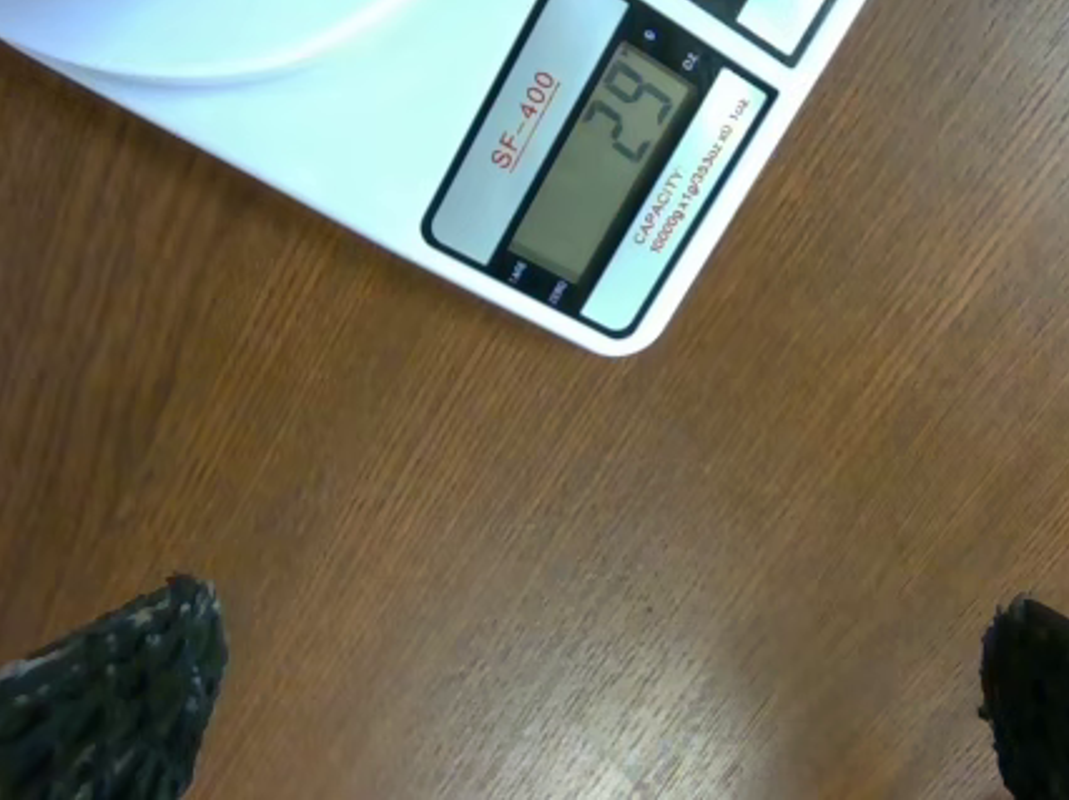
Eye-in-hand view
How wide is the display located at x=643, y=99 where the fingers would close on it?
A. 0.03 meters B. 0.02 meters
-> B
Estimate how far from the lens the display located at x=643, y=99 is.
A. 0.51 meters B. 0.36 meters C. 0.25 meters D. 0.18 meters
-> D
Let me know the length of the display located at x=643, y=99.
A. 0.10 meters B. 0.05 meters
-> B
